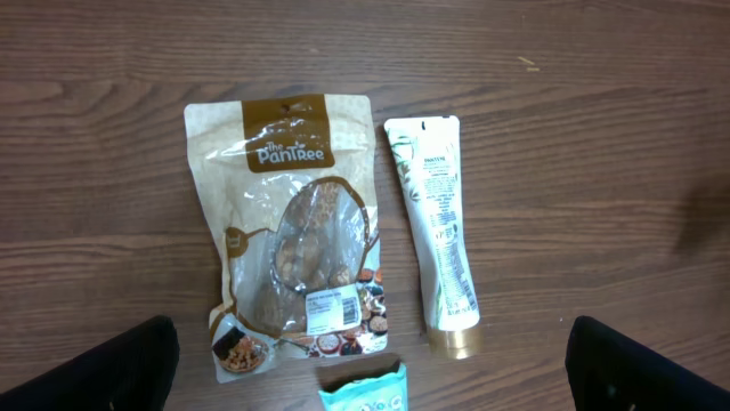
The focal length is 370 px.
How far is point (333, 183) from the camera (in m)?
0.311
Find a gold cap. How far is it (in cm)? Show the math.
Pixel: (454, 344)
Edge pixels: (428, 344), (480, 341)
Apparent size = √((480 - 428)² + (344 - 341)²) = 52 px
True size ≈ 4.4 cm
Depth = focal length · true size / apparent size = 370 · 4.4 / 52 = 31.3 cm
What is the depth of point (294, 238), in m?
0.302
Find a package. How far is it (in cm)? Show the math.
Pixel: (282, 152)
Edge pixels: (277, 99), (299, 356)
Apparent size = √((299 - 277)² + (356 - 99)²) = 258 px
True size ≈ 21.5 cm
Depth = focal length · true size / apparent size = 370 · 21.5 / 258 = 30.8 cm
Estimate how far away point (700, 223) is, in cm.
42.0
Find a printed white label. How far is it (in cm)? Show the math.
Pixel: (333, 304)
Edge pixels: (307, 315), (358, 304)
Apparent size = √((358 - 307)² + (315 - 304)²) = 52 px
True size ≈ 4.5 cm
Depth = focal length · true size / apparent size = 370 · 4.5 / 52 = 32.0 cm
